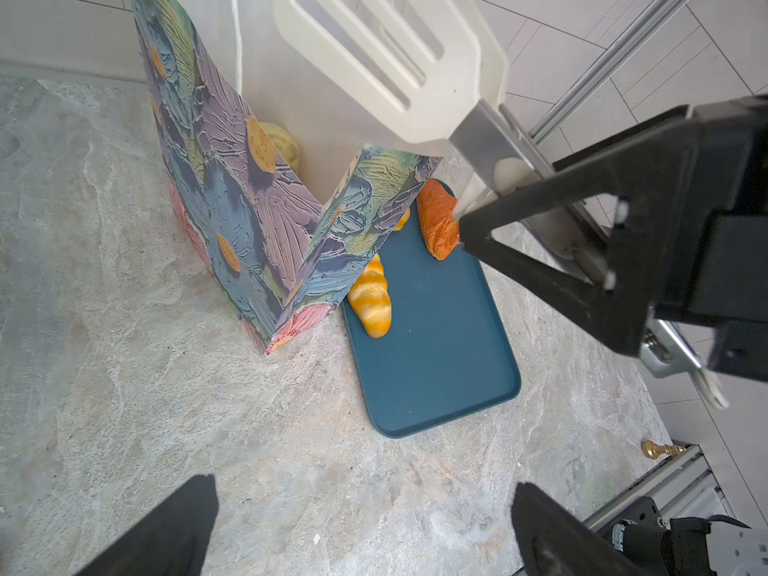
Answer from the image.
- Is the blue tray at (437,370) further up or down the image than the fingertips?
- The blue tray at (437,370) is further up in the image.
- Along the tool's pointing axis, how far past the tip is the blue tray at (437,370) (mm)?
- Looking down the gripper's axis, the fingertips are behind the blue tray at (437,370) by 316 mm.
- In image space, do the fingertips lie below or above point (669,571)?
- The fingertips appear above point (669,571) in the camera image.
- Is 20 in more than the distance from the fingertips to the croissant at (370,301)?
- yep
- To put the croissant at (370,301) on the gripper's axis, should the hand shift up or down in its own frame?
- In the gripper's own frame, pointing straight at the croissant at (370,301) requires the gripper to move down.
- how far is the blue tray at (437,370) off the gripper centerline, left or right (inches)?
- With respect to the gripper tips, the lateral displacement of the blue tray at (437,370) is 4 in to the right.
